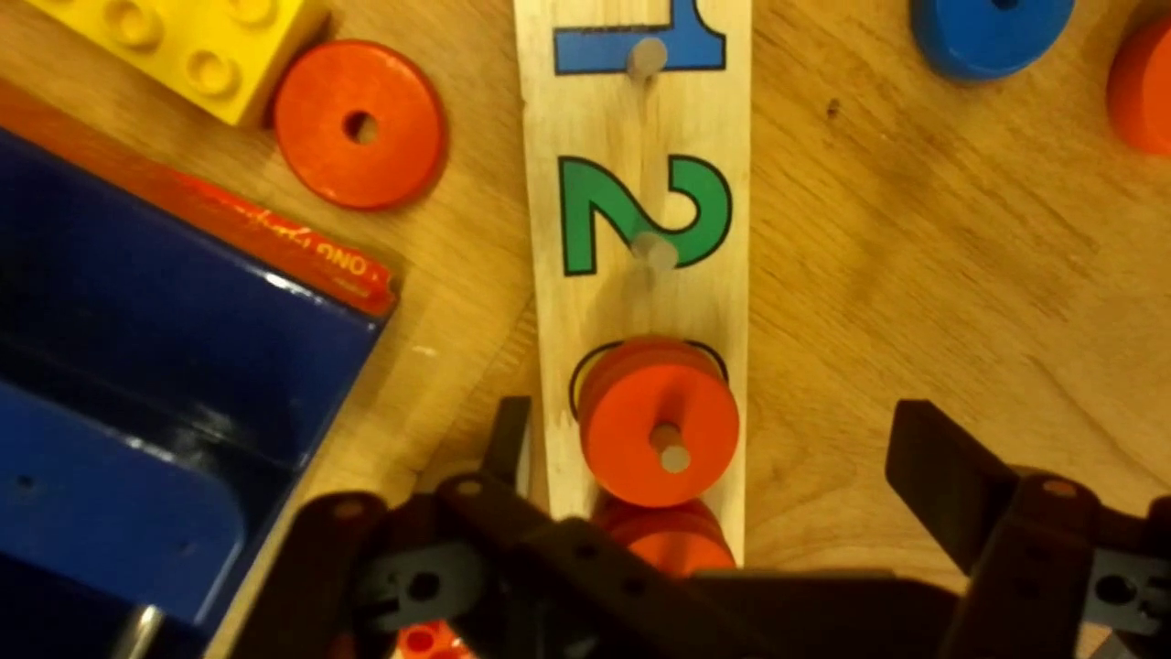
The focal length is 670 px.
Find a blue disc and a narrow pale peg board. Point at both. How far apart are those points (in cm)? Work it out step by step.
Blue disc: at (982, 37), depth ≈ 16.0 cm
Narrow pale peg board: at (628, 138), depth ≈ 15.8 cm
Offset across the image ≈ 8.8 cm
Depth offset = 16.0 - 15.8 = 0.2 cm
Straight-line distance = √(offset across the image² + depth offset²) = √(8.8² + 0.2²) = 8.8 cm
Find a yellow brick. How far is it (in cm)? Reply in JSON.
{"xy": [213, 47], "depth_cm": 13.2}
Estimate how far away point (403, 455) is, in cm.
18.1
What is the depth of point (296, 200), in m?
0.160
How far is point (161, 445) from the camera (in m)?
0.092
